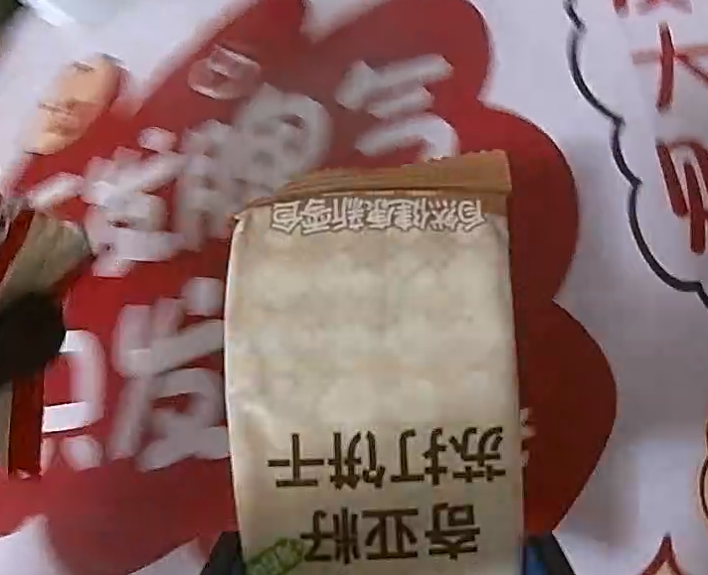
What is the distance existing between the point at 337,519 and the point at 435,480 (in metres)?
0.02

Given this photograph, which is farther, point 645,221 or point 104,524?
point 104,524

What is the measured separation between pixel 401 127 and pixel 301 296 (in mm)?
148

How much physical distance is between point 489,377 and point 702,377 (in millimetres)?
105

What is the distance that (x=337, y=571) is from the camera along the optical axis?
104mm

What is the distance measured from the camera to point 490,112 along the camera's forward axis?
0.23 m

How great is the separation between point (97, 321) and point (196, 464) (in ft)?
0.30

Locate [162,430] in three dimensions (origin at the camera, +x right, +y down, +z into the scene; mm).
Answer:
(-80, 57, 238)

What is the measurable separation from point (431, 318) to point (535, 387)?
0.09 meters

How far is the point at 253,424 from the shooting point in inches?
4.45

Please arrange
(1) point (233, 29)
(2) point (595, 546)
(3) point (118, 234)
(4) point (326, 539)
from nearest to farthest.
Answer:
(4) point (326, 539) < (2) point (595, 546) < (3) point (118, 234) < (1) point (233, 29)

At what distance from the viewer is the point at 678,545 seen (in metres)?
0.16

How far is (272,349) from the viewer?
0.12 meters

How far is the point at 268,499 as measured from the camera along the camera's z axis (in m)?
0.11

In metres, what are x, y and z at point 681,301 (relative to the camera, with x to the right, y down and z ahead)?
(0.110, 0.001, 0.183)

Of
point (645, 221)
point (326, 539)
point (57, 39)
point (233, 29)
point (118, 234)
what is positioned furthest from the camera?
point (57, 39)

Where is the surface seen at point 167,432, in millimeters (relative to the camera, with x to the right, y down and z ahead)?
(-77, 58, 237)

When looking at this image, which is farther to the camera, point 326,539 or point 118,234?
point 118,234

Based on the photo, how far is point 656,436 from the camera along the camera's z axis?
0.564 ft

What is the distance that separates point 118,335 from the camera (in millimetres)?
264

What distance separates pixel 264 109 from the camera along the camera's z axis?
0.28 metres

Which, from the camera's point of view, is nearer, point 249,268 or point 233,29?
point 249,268

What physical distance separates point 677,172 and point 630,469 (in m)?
0.11
